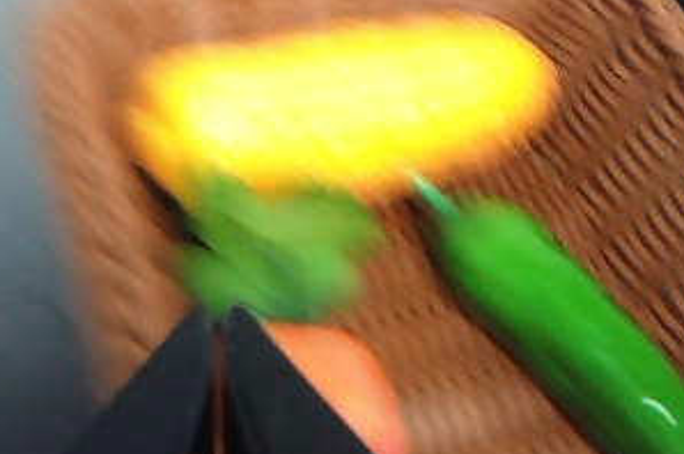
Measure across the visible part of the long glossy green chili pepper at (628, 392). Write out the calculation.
True size ≈ 2.9 cm
Edge pixels: (582, 429), (668, 361)
Apparent size = √((668 − 582)² + (429 − 361)²) = 110 px
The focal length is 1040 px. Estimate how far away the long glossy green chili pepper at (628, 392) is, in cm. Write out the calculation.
Depth = focal length × true size ÷ apparent size = 1040 × 2.9 ÷ 110 = 27.4 cm
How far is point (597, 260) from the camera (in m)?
0.324
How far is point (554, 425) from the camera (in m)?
0.288
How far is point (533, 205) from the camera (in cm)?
33.7
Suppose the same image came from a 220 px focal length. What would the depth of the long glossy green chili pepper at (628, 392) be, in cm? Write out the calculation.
Depth = focal length × true size ÷ apparent size = 220 × 2.9 ÷ 110 = 5.8 cm
